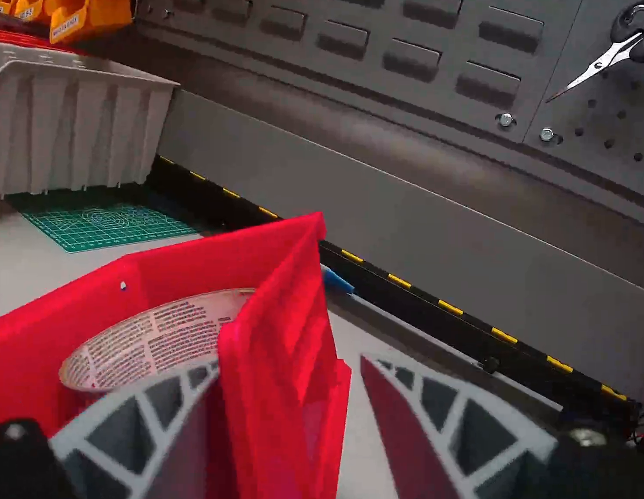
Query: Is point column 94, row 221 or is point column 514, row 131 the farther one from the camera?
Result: point column 94, row 221
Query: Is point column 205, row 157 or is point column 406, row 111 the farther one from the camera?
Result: point column 205, row 157
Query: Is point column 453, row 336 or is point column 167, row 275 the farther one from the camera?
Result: point column 453, row 336
